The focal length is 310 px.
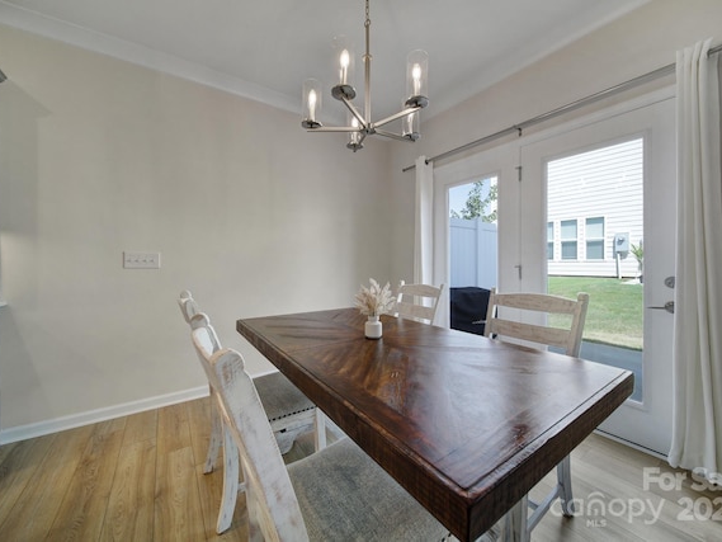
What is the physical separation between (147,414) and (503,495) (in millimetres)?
2549

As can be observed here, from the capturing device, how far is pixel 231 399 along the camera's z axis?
0.47 meters

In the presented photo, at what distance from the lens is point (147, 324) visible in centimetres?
231

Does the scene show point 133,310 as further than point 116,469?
Yes

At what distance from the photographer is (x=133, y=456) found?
5.76 feet

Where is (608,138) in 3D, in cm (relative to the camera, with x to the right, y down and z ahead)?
(148, -79, 180)

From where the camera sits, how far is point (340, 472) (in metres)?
0.90

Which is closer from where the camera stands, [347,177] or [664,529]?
[664,529]

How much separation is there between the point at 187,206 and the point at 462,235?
2.34m

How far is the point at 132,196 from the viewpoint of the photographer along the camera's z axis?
2252 millimetres

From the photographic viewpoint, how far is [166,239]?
2.37 m

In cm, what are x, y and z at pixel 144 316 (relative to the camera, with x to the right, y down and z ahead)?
(-159, 33, 230)

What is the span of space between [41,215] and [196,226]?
0.86 m

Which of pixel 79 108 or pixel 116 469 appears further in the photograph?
pixel 79 108

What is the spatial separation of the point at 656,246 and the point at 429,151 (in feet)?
6.43

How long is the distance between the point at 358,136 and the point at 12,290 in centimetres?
230

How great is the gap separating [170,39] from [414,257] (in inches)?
100

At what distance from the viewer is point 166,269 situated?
2.37 meters

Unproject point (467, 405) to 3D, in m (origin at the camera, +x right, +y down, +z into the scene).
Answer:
(0.26, 0.33, 0.74)

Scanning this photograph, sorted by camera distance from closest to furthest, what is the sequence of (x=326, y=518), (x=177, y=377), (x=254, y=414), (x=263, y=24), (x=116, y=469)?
(x=254, y=414) → (x=326, y=518) → (x=116, y=469) → (x=263, y=24) → (x=177, y=377)

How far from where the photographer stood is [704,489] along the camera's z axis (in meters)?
1.40

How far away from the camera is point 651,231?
1.66 metres

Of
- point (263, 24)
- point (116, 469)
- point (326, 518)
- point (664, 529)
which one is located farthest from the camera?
point (263, 24)
